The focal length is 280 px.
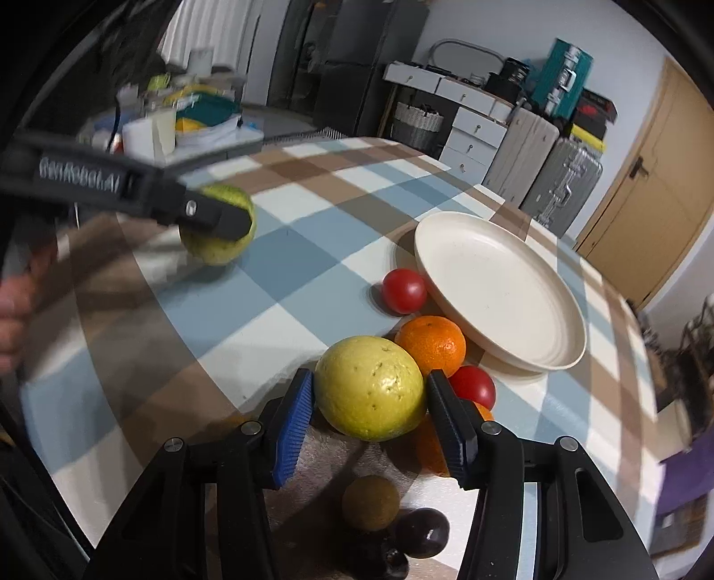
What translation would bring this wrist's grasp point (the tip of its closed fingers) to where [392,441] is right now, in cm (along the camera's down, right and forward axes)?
(3.2, 1.1, 0.3)

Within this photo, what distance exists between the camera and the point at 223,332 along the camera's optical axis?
0.14 metres

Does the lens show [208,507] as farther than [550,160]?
No

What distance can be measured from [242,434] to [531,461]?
87mm

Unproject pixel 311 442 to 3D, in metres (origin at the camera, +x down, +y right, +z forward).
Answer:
(0.065, -0.029, 0.121)

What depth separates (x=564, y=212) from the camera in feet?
4.34

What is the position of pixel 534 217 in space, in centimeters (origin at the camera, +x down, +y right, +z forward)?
(-59.4, 105.8, 146.7)

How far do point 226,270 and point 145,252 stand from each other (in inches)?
3.23

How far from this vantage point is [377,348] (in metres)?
0.11

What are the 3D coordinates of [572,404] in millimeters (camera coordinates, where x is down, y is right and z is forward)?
(82, 175, 179)

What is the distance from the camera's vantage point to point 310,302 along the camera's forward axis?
0.583ft

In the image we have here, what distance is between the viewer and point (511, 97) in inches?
46.24

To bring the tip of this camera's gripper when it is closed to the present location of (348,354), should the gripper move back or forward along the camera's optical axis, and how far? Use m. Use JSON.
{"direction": "back", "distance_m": 0.024}

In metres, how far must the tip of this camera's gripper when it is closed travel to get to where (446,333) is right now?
0.05

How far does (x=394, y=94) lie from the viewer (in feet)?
5.32

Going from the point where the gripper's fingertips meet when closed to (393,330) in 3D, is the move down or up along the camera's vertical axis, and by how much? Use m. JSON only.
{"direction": "up", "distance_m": 0.023}

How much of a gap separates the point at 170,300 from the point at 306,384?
0.12m

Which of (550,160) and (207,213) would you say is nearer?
(207,213)

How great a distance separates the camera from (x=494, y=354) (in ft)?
0.55

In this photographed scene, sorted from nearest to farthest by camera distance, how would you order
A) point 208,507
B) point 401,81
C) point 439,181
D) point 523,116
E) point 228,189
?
1. point 208,507
2. point 228,189
3. point 439,181
4. point 523,116
5. point 401,81

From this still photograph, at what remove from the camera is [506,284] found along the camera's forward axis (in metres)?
0.25

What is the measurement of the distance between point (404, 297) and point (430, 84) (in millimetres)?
1930

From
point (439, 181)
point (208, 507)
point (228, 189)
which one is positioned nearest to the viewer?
point (208, 507)

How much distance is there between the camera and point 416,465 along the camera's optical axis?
126mm

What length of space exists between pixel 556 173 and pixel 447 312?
172.4cm

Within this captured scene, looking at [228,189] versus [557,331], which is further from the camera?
[557,331]

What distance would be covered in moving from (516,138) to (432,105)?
0.77 m
